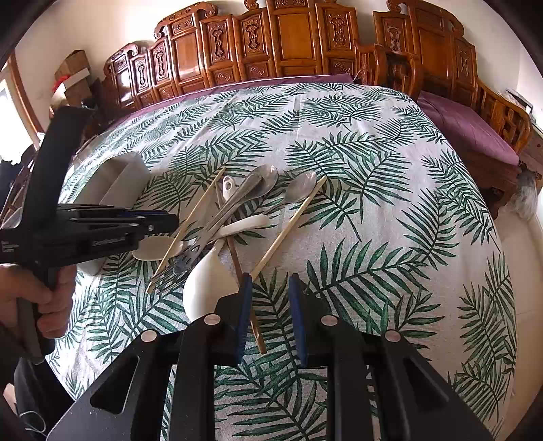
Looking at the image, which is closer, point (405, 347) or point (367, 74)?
point (405, 347)

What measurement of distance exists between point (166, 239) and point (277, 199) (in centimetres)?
13.2

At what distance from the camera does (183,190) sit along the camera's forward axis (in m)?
0.272

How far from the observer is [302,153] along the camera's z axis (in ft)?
0.901

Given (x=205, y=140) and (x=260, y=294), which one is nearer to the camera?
(x=260, y=294)

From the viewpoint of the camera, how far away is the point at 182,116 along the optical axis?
1.579 feet

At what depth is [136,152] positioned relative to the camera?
10.60 inches

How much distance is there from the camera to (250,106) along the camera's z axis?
42.2cm

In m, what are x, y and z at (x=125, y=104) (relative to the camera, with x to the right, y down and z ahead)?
(-1.268, -1.085, 1.253)

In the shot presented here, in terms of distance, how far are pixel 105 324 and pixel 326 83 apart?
2.233 ft

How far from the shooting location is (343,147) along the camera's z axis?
10.74 inches

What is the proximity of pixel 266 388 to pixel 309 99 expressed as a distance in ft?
1.676

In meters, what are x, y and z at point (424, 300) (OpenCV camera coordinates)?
(0.135, 0.062, 0.138)

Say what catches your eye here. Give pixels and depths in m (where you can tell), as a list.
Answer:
- purple cushioned bench (468, 129)
- dark chopstick (238, 268)
- metal fork (190, 254): 0.195 m

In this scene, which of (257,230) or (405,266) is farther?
(257,230)

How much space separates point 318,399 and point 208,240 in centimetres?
17.2

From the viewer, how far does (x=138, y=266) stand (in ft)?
0.680

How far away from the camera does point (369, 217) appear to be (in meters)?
0.198
